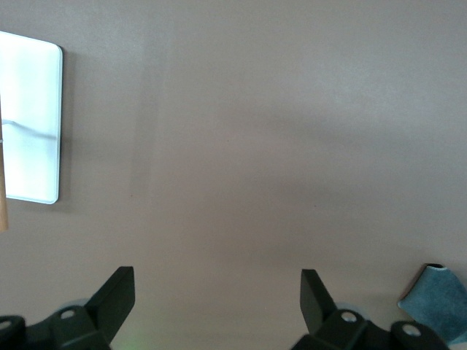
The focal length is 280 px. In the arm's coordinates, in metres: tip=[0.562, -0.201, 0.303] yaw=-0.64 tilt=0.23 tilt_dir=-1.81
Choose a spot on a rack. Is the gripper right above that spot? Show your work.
Rack: pixel (31, 117)
Going straight down, the gripper lands at: (211, 162)
Offset right in the image: about -0.259 m
Offset up in the image: about 0.079 m
Image right, in the arm's axes = (cos(yaw), sin(yaw)) = (cos(-0.64), sin(-0.64)) = (0.802, -0.597)
Image up, in the arm's axes = (-sin(yaw), cos(yaw)) = (0.597, 0.802)
Move = offset right * image right + offset up * image up = -0.259 * (0.802, -0.597) + 0.079 * (0.597, 0.802) = (-0.161, 0.218) m
Target = tip + move = (0.562, -0.201) + (-0.161, 0.218) = (0.401, 0.017) m
Length of the move = sqrt((-0.161)^2 + 0.218^2) = 0.271 m
Lined up (within 0.02 m)? 0.271 >= 0.02, so no
